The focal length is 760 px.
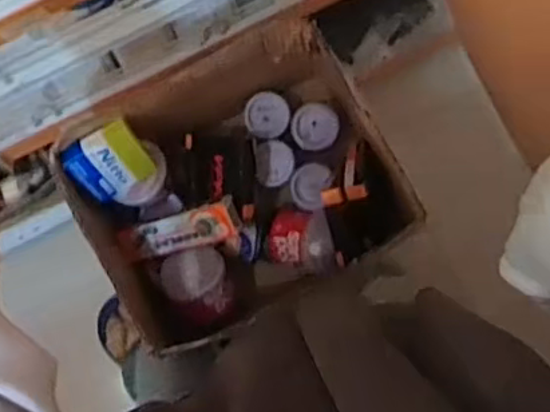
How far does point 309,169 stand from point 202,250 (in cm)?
16.5

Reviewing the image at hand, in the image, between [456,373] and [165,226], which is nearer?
[456,373]

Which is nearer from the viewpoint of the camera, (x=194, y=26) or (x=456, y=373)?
(x=456, y=373)

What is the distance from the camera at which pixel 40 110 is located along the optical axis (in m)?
0.987

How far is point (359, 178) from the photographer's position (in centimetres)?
87.2

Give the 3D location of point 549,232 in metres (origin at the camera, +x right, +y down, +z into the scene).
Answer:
(0.107, 0.010, 0.303)

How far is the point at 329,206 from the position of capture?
2.896 ft

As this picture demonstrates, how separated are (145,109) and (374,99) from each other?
0.841ft

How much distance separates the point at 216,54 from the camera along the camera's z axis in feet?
2.538

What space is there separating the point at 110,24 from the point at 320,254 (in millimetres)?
353

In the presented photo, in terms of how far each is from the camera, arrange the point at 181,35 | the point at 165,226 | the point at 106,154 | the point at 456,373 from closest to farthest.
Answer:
the point at 456,373 → the point at 106,154 → the point at 165,226 → the point at 181,35

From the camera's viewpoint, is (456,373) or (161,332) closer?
(456,373)

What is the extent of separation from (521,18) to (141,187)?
62.0 cm

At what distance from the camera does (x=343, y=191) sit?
867 millimetres

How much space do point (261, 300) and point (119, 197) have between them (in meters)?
0.247

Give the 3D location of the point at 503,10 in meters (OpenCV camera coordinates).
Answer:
(0.084, -0.072, 0.285)

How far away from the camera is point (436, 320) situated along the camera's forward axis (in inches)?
17.49

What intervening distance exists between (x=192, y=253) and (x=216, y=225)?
0.155 feet

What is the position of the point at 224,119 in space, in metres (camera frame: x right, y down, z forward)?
(-0.062, -0.105, 0.922)

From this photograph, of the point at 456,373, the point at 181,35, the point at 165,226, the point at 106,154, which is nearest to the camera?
the point at 456,373

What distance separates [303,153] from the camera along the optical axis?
36.94 inches

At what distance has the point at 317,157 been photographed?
0.934 m

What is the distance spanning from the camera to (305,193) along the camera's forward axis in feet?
3.051
